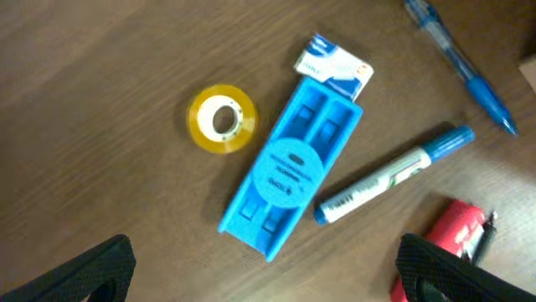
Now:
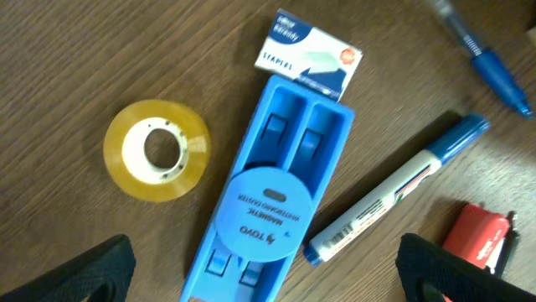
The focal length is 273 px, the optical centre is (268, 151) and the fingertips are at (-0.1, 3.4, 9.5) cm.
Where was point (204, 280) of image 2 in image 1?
[237, 221]
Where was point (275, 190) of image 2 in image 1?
[297, 155]
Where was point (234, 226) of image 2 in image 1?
[264, 177]
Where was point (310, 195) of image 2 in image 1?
[322, 165]
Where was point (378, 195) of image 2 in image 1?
[376, 176]
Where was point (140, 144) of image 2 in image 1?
[211, 114]
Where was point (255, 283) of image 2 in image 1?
[273, 230]
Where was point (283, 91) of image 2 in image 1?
[313, 90]
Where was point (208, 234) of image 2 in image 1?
[246, 181]
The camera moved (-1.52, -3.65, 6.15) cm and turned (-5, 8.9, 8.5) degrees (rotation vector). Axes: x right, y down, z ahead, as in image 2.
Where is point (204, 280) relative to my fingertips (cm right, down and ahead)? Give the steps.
Same point in image 1: (237, 221)
Lens distortion: small
With the camera's turn undone = (237, 221) rotated by (5, -8.9, -8.5) degrees = (203, 205)
Shift in y = 205 - 280 = -75 px
Pixels from centre = 205 - 151 = 54 px
Depth = (focal length * move down - pixels from centre * move ahead) / shift = (273 * (-3.65) - 54 * 6.15) / (-75) = (-996.45 - 332.1) / (-75) = -1328.55 / (-75) = 17.7 cm
Right of the camera = (x - centre x) * depth / focal length = (204 - 268) * 17.7 / 273 = -4.1 cm
Down from the camera = (y - centre y) * depth / focal length = (280 - 151) * 17.7 / 273 = 8.4 cm
Offset = (right, down, depth) - fingertips = (-4.1, 8.4, 17.7) - (-0.1, 3.4, 9.5) = (-4.0, 5.0, 8.2) cm
Is that point where the fingertips would close? no
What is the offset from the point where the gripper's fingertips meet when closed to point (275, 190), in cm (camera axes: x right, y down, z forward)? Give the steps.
Same point in image 1: (297, 155)
Lens distortion: small
With the camera's turn undone = (297, 155) rotated by (5, -8.9, -8.5) degrees = (253, 130)
Shift in y = 130 - 190 = -60 px
Pixels from centre = 130 - 151 = -21 px
Depth = (focal length * move down - pixels from centre * move ahead) / shift = (273 * (-3.65) - (-21) * 6.15) / (-60) = (-996.45 - (-129.15)) / (-60) = -867.3 / (-60) = 14.5 cm
Right of the camera = (x - centre x) * depth / focal length = (275 - 268) * 14.5 / 273 = 0.4 cm
Down from the camera = (y - centre y) * depth / focal length = (190 - 151) * 14.5 / 273 = 2.1 cm
Offset = (right, down, depth) - fingertips = (0.4, 2.1, 14.5) - (-0.1, 3.4, 9.5) = (0.5, -1.3, 5.0) cm
Is that point where the fingertips would close? no
